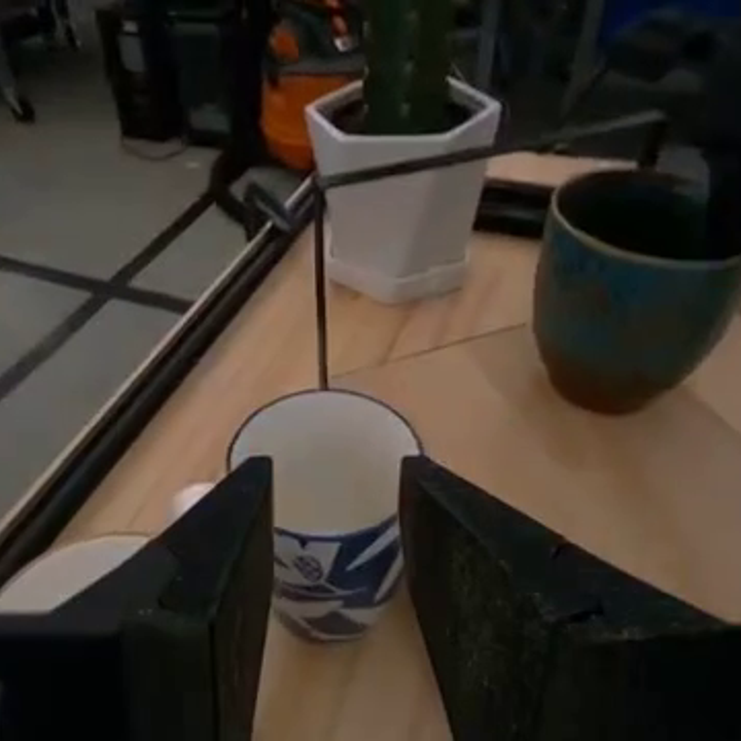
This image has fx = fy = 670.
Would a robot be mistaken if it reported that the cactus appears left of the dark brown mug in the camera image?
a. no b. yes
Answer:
a.
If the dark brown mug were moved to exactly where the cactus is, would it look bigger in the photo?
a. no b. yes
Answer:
a.
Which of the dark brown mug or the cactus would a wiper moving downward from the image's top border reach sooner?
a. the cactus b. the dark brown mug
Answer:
a.
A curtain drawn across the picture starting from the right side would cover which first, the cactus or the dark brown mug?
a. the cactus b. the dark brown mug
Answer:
b.
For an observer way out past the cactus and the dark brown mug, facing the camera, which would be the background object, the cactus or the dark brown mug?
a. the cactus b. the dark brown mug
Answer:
b.
